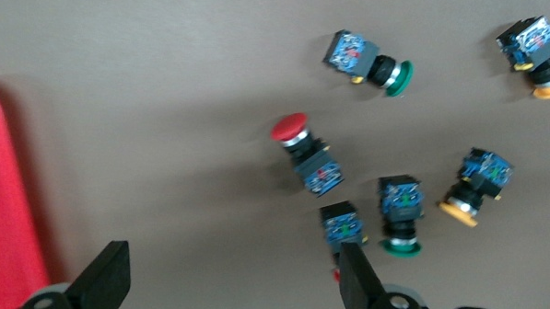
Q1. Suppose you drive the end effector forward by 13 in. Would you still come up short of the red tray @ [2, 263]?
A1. no

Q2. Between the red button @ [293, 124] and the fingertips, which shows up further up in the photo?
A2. the red button @ [293, 124]

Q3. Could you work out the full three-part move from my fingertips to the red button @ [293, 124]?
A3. right: 1.7 in, then up: 1.5 in, then forward: 6.7 in

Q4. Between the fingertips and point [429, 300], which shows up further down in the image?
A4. point [429, 300]

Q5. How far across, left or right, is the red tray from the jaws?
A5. left: 9.5 in

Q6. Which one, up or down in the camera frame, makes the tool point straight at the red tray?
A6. down

